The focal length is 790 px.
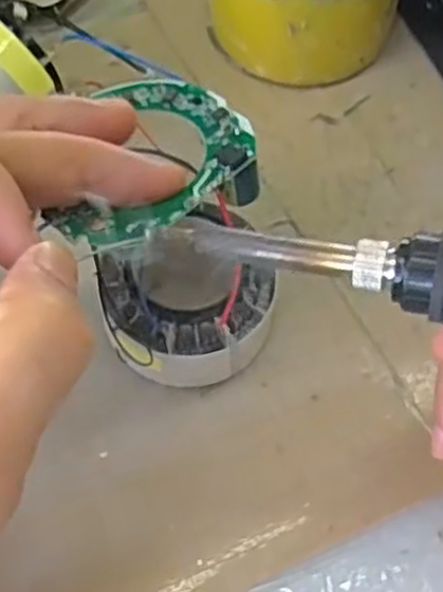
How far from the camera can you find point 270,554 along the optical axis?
27.3 centimetres

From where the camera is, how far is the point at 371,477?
0.286m

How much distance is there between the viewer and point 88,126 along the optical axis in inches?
9.28

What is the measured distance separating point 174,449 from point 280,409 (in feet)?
0.143

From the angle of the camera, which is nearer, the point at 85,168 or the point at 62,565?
the point at 85,168

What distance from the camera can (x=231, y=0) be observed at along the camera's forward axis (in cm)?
36.4

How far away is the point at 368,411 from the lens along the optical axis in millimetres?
300

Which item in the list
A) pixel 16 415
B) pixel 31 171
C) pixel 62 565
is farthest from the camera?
pixel 62 565

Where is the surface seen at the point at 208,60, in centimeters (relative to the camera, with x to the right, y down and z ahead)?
(-0.5, -10.5, 39.0)

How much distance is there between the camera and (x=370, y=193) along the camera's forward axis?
1.153ft

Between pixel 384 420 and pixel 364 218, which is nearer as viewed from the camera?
pixel 384 420

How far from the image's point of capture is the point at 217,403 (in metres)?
0.305

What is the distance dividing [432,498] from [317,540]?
0.046 meters

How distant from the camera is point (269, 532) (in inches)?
10.90

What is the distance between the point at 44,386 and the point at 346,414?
0.159 m

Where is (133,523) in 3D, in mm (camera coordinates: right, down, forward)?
(-32, 83, 281)

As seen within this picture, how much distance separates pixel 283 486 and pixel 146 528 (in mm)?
53

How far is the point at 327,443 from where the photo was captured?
0.294m

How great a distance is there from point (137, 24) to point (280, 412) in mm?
208

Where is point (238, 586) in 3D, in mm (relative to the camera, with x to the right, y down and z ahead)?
(6, 103, 268)

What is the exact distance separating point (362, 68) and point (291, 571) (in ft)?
0.758

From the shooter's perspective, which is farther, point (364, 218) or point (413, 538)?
point (364, 218)

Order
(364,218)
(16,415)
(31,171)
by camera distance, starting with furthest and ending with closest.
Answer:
(364,218)
(31,171)
(16,415)
